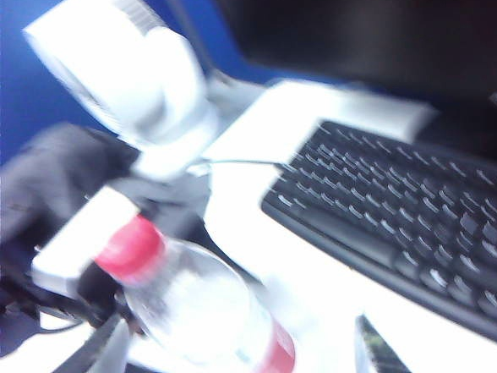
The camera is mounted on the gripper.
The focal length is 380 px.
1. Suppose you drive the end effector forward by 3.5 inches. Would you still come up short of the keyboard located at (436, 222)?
Yes
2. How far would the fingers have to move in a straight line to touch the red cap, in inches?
4.8
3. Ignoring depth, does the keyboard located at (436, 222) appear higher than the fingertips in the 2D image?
Yes
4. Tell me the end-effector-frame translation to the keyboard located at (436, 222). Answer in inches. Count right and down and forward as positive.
[6.1, 5.8, 8.7]
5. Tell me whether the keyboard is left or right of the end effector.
right
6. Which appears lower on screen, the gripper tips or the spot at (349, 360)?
The spot at (349, 360)
